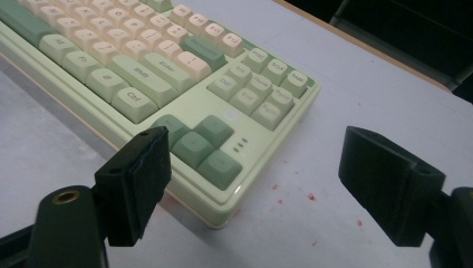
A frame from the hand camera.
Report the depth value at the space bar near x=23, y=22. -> 165 millimetres.
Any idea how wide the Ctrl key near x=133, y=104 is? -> 22 millimetres.
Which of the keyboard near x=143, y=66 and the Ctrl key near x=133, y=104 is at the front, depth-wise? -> The Ctrl key.
